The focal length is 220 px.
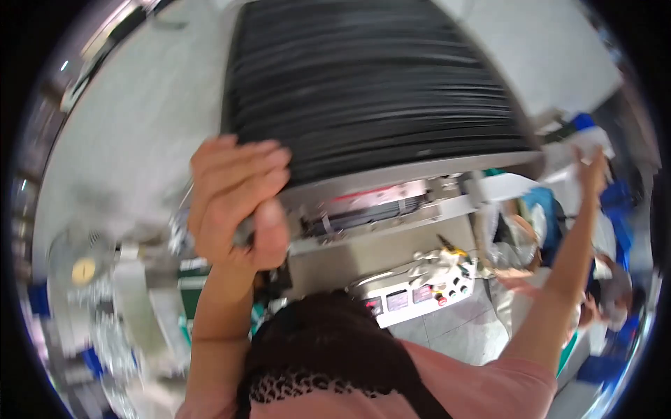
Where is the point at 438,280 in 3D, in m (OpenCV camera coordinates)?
(0.292, 0.170, 0.578)

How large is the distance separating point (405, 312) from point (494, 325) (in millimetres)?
961

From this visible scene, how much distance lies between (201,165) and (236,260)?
6.6cm

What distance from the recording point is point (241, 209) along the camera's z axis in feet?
0.34

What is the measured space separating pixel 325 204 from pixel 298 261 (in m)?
0.30

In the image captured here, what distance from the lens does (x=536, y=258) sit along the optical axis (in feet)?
2.13

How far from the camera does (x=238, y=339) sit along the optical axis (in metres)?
0.22

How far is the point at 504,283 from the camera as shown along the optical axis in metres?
0.94

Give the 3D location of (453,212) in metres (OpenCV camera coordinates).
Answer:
(0.337, -0.032, 0.576)

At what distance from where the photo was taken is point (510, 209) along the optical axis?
2.366 feet

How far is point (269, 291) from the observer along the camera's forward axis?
1.932 feet

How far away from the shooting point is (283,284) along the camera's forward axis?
0.62 metres

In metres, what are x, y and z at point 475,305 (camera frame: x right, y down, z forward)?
(0.857, 0.521, 1.089)

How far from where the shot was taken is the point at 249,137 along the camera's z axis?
13.3 centimetres

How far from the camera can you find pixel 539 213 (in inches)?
34.15
